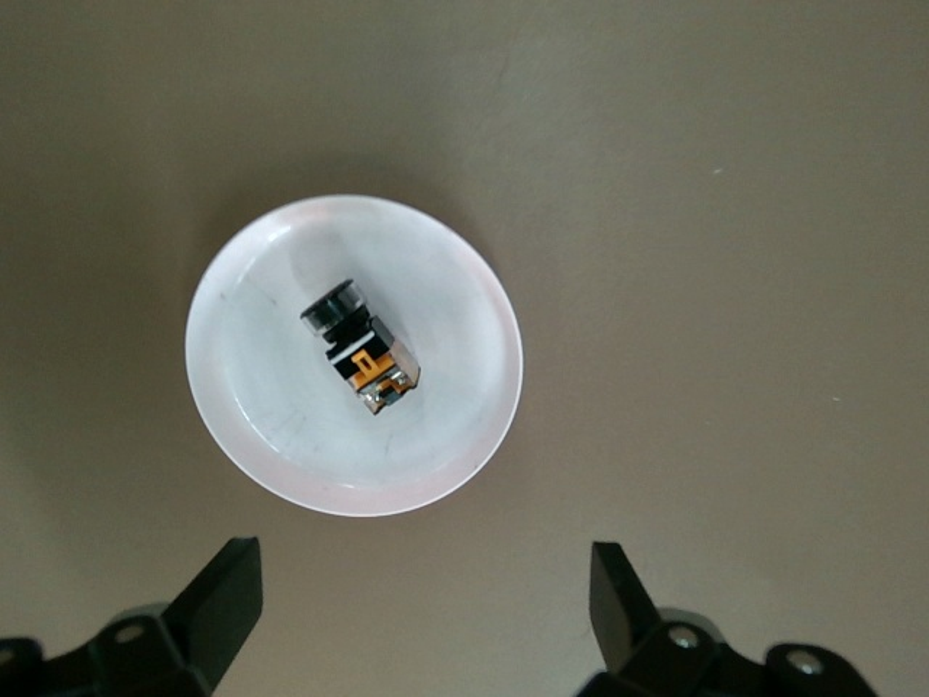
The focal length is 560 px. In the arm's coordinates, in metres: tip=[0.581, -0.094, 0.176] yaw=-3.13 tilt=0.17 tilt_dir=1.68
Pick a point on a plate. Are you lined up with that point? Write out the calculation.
Plate: at (465, 434)
Going straight down, the gripper lands at: (441, 373)
Offset right in the picture ≈ 0.014 m
Offset up in the picture ≈ -0.037 m
Picture right, in the arm's axes = (cos(yaw), sin(yaw)) = (cos(-3.13), sin(-3.13)) = (-1.000, -0.012)
Picture up, in the arm's axes = (-sin(yaw), cos(yaw)) = (0.012, -1.000)
Move = offset right × picture right + offset up × picture up = 0.014 × (-1.000, -0.012) + (-0.037) × (0.012, -1.000) = (-0.014, 0.037) m
New position = tip + move = (0.581, -0.094) + (-0.014, 0.037) = (0.567, -0.057) m
Length of the move = √((-0.014)² + 0.037²) = 0.040 m
Lined up (within 0.02 m)? 0.040 ≥ 0.02, so no
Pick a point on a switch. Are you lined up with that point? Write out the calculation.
Switch: at (363, 349)
Going straight down, the gripper lands at: (441, 373)
Offset right in the picture ≈ -0.039 m
Offset up in the picture ≈ 0.024 m
Picture right, in the arm's axes = (cos(yaw), sin(yaw)) = (cos(-3.13), sin(-3.13)) = (-1.000, -0.012)
Picture up, in the arm's axes = (-sin(yaw), cos(yaw)) = (0.012, -1.000)
Move = offset right × picture right + offset up × picture up = -0.039 × (-1.000, -0.012) + 0.024 × (0.012, -1.000) = (0.039, -0.024) m
New position = tip + move = (0.581, -0.094) + (0.039, -0.024) = (0.620, -0.118) m
Length of the move = √(0.039² + (-0.024)²) = 0.046 m
Lined up (within 0.02 m)? 0.046 ≥ 0.02, so no
